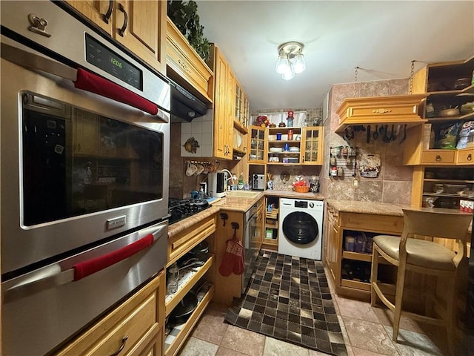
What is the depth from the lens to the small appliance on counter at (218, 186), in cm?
228.9
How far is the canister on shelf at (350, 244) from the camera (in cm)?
202.3
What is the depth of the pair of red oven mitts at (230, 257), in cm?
168.2
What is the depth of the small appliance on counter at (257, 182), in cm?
334.8
